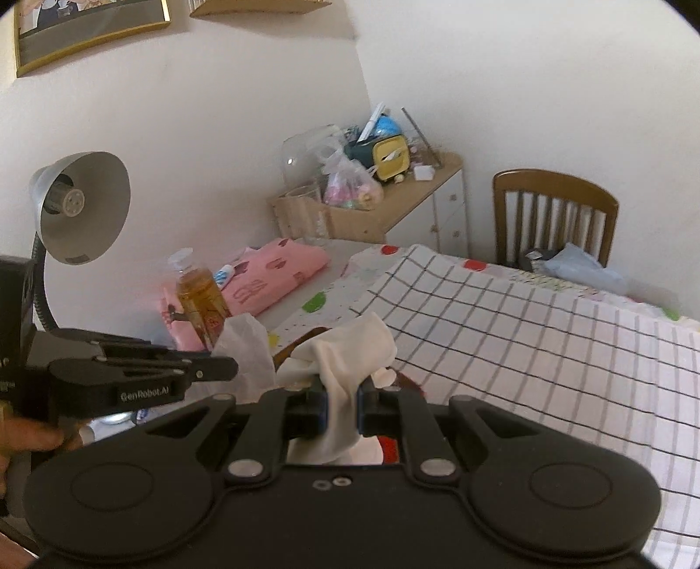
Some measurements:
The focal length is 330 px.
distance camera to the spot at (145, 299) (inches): 25.6
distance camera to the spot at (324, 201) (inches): 30.7
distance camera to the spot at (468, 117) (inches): 36.9
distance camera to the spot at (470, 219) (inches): 46.1
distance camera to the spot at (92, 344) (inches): 7.2
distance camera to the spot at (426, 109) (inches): 39.7
